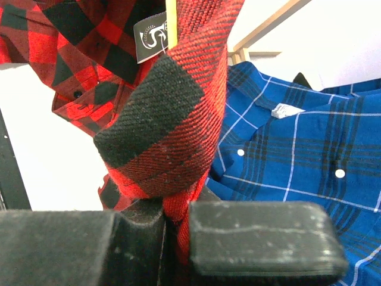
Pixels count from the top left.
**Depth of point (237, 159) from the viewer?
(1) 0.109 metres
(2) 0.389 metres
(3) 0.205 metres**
2

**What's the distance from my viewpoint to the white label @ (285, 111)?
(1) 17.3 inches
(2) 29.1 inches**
1

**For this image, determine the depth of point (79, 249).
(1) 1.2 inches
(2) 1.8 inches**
1

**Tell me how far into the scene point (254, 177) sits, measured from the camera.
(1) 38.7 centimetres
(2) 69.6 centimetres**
1

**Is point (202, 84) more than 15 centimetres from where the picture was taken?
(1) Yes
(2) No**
2

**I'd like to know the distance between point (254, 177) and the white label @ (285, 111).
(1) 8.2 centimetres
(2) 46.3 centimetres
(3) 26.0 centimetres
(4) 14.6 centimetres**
4

